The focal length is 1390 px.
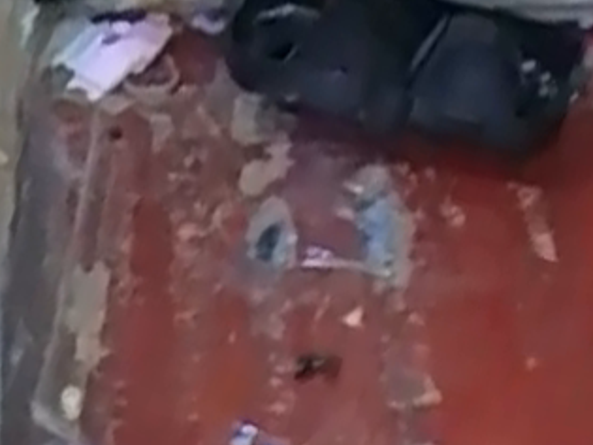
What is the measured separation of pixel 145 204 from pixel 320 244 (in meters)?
0.054

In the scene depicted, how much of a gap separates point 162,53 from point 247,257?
0.100 meters

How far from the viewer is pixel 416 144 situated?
44.0cm

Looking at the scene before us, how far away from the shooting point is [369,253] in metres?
0.411

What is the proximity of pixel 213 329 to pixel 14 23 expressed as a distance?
0.138m

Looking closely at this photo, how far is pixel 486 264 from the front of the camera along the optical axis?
1.333 ft

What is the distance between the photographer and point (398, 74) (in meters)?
0.444

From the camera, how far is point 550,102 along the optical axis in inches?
18.18

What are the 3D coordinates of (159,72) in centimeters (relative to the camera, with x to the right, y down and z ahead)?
(-4.5, -4.9, 46.4)

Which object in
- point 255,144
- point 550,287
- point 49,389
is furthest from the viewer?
point 255,144

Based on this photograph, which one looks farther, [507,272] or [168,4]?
[168,4]

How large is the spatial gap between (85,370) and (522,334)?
0.395 feet

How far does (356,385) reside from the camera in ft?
1.217

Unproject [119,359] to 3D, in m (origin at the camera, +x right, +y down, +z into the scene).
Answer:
(-0.048, 0.037, 0.377)

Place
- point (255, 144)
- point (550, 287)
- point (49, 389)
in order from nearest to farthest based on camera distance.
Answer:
point (49, 389), point (550, 287), point (255, 144)

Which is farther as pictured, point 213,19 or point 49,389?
point 213,19

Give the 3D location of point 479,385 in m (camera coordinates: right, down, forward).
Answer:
(0.049, 0.044, 0.374)

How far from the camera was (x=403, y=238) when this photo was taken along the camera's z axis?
1.369 feet

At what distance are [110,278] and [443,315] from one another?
95 mm

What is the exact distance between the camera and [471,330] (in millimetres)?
388

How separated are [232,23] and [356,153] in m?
0.059

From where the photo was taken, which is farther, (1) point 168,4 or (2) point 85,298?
(1) point 168,4

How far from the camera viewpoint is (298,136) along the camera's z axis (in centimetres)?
45.0
